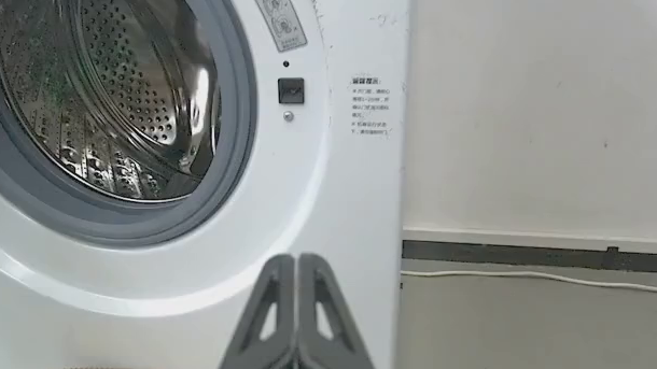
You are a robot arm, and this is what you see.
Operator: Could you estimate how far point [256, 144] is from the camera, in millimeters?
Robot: 483 mm
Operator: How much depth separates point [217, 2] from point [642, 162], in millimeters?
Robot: 519 mm
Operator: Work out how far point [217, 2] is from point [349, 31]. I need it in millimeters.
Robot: 112 mm
